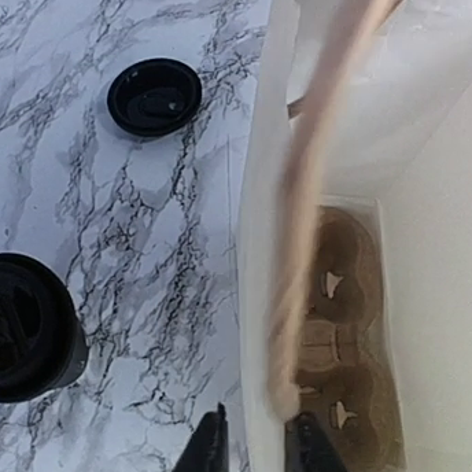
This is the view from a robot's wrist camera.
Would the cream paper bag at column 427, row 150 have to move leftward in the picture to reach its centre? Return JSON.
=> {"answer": "yes"}
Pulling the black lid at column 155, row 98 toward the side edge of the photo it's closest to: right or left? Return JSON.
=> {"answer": "left"}
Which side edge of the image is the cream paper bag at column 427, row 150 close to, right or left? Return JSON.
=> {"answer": "right"}
